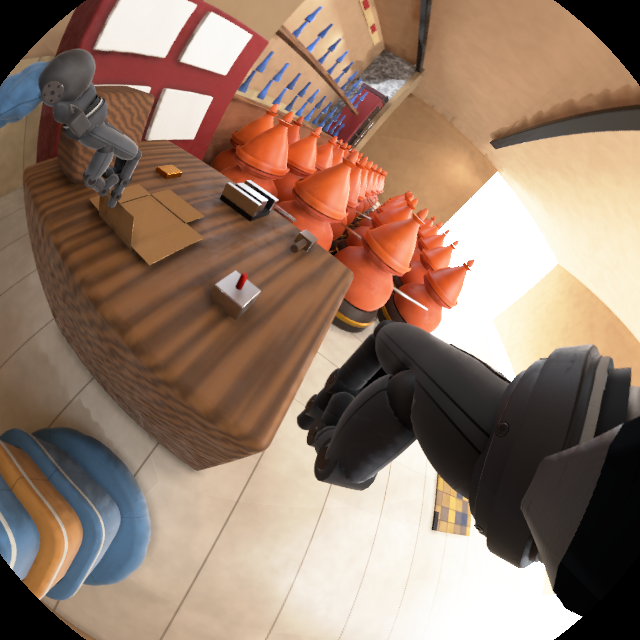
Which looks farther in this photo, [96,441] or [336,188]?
[336,188]

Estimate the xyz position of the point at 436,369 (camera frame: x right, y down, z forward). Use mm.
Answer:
(38, 16, 71)

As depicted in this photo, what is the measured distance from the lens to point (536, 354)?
17.711 feet

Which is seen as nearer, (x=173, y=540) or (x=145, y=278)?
(x=145, y=278)

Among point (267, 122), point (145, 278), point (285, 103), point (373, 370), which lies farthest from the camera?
point (285, 103)

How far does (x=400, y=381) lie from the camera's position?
8.2 cm

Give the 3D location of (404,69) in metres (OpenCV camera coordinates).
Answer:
(2.025, -6.002, 3.176)

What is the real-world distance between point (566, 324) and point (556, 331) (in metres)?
0.441

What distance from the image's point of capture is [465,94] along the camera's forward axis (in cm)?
289.4

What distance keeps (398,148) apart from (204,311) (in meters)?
8.635

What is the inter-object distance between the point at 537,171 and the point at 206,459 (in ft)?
23.574

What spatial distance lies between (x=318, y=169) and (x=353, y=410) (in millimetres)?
2956

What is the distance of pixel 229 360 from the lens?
322mm

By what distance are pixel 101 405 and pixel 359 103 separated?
628.1cm

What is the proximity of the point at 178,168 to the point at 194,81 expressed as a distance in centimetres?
83.7

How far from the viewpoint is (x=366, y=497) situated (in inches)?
41.86

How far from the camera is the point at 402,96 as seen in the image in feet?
12.331

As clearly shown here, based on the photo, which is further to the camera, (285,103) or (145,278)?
(285,103)

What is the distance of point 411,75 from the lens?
10.599ft

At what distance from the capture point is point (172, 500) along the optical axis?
603mm

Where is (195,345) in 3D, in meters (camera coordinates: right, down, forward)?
(-0.174, 0.036, 0.303)

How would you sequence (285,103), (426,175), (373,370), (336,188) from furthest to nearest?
(426,175) → (285,103) → (336,188) → (373,370)

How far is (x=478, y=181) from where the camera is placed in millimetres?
5854
